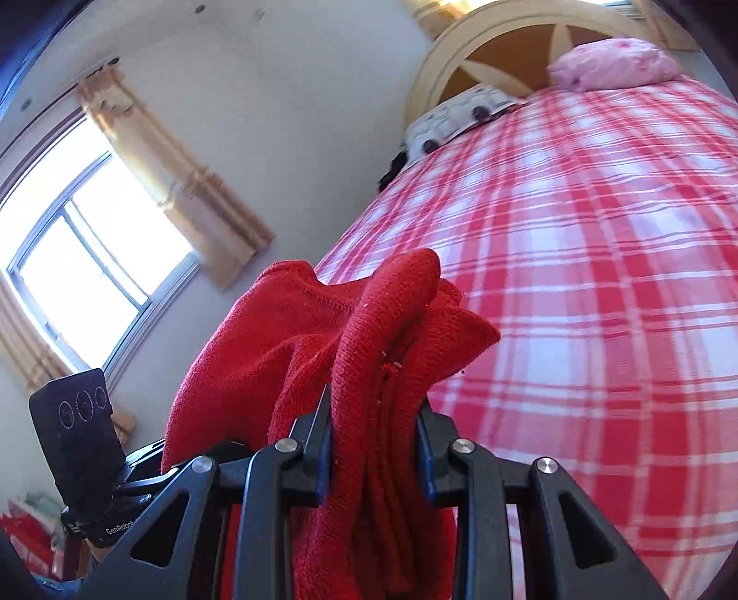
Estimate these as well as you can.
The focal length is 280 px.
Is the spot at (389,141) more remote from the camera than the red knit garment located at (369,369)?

yes

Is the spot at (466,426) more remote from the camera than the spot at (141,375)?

no

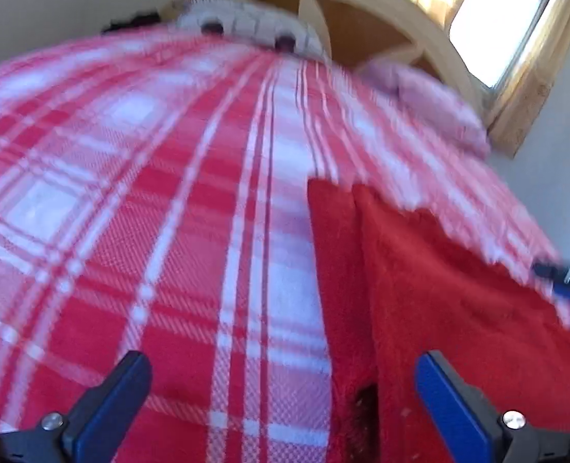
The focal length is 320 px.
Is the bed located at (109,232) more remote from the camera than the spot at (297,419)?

yes

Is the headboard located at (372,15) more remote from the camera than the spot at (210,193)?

yes

